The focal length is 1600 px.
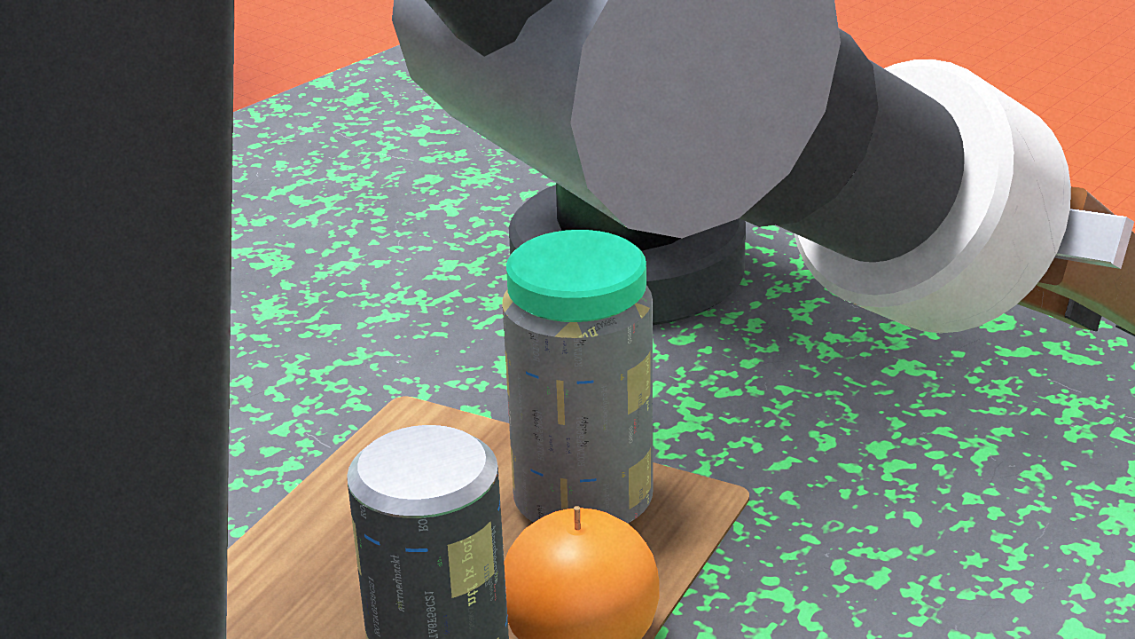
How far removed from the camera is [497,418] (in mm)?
830

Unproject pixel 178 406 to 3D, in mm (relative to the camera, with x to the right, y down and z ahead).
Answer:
(-80, 18, 329)

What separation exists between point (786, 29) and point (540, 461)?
39.5 cm

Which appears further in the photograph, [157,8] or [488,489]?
[488,489]

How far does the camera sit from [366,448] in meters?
0.570

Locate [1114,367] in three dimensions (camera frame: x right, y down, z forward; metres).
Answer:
(0.292, 0.026, 0.855)

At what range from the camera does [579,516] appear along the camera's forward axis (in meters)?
0.642

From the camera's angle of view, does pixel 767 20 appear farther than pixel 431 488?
No

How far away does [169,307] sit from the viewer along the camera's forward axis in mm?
318

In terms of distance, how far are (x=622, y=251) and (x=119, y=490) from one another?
397 mm

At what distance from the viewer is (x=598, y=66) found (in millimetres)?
325

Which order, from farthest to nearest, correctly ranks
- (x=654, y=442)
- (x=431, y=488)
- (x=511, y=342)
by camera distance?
(x=654, y=442) > (x=511, y=342) > (x=431, y=488)

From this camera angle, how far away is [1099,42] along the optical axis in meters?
3.254

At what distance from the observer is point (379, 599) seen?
56.7 centimetres

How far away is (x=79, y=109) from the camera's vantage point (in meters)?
0.293

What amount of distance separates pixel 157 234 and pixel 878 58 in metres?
3.031

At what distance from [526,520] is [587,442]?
6.6 cm
